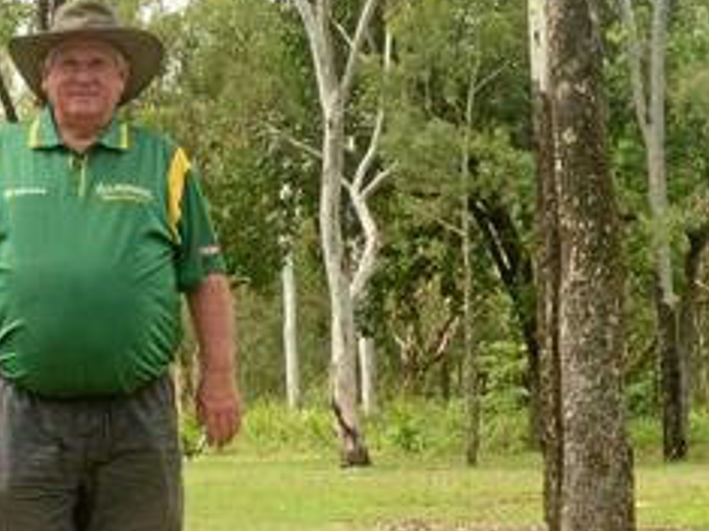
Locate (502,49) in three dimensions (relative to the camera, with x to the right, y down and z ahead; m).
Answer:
(2.36, -3.45, 33.36)

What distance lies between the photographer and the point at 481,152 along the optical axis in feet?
109

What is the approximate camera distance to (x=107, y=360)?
16.9 ft

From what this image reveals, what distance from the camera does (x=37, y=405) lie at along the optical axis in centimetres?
524

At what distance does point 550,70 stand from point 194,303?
559 centimetres

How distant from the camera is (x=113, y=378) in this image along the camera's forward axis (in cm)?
518

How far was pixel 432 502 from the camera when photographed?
23.2 meters

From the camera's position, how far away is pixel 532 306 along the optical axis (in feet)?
126

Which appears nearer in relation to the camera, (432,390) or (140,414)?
(140,414)

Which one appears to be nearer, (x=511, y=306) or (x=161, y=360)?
(x=161, y=360)

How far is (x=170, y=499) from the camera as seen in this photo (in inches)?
212

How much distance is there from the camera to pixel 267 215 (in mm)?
40346

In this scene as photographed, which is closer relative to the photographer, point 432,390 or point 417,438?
point 417,438

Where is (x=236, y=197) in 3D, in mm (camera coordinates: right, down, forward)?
(-2258, -1302, 39843)

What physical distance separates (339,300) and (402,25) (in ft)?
14.9

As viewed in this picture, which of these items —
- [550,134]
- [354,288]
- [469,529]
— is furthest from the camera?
[354,288]

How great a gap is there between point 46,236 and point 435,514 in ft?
53.0

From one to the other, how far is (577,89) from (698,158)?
2837 centimetres

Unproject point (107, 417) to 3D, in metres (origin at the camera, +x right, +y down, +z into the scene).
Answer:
(-0.63, 0.39, 5.26)

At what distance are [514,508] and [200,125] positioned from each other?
16787 millimetres

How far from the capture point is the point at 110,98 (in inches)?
212

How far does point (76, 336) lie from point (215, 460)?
3620 centimetres

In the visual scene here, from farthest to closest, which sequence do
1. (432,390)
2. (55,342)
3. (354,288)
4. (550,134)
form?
(432,390)
(354,288)
(550,134)
(55,342)
